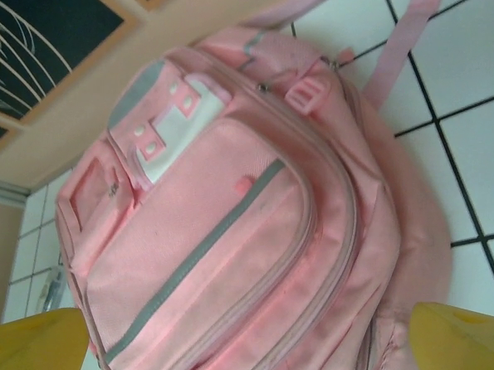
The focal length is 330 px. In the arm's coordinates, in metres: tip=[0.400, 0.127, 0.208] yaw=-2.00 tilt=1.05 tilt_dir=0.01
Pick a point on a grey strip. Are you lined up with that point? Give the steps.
Grey strip: pixel (198, 249)
Spot straight below the gripper: (383, 337)
Gap right in the image ≈ -0.111 m
Gap up in the image ≈ 0.066 m
Image right, in the arm's axes = (cos(yaw), sin(yaw)) = (cos(-2.00), sin(-2.00)) = (-0.416, -0.909)
Image up, in the arm's axes = (-sin(yaw), cos(yaw)) = (0.909, -0.416)
Move = gap right × image right + gap up × image up = -0.111 × (-0.416, -0.909) + 0.066 × (0.909, -0.416) = (0.106, 0.073) m
Goal = tip + move = (0.400, 0.127) + (0.106, 0.073) = (0.506, 0.200) m
Length of the move = √(0.106² + 0.073²) = 0.129 m
Lined up (within 0.02 m)? 0.129 ≥ 0.02, so no
